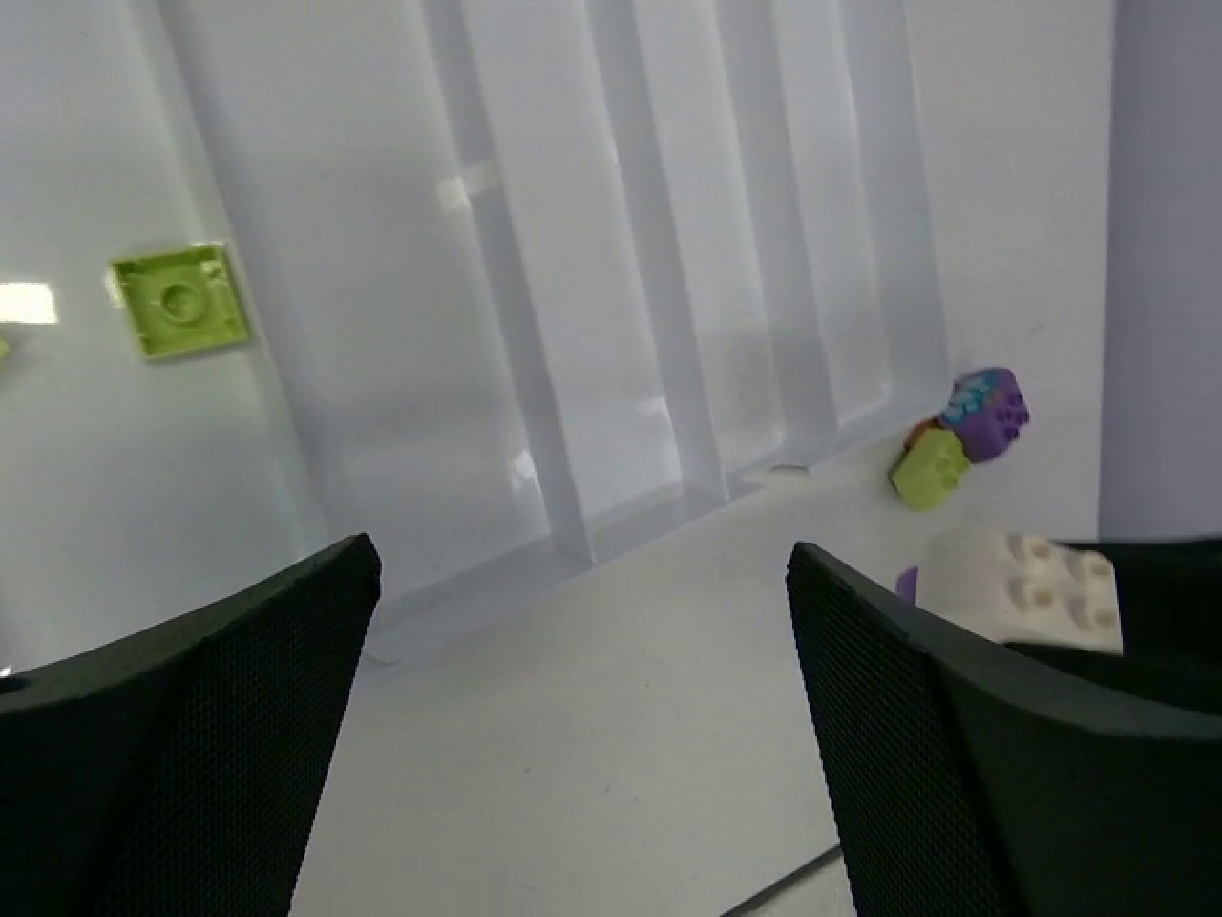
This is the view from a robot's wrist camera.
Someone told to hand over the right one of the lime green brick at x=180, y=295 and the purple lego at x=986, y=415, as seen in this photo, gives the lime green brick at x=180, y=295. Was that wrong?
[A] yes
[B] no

A

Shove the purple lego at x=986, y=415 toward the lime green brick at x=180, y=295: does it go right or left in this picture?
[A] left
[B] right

A

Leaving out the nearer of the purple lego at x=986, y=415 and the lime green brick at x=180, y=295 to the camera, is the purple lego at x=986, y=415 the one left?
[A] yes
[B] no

A

